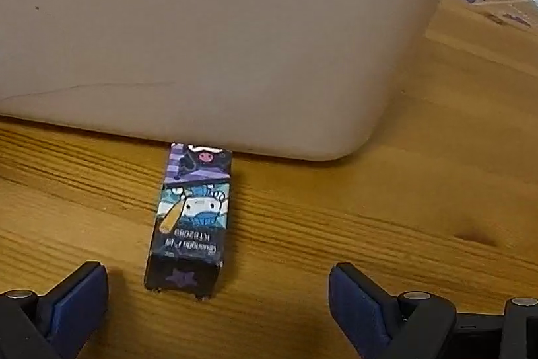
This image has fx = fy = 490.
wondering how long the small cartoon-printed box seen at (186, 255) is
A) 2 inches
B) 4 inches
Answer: A
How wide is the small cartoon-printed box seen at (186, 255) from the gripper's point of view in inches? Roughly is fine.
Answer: 1 inch
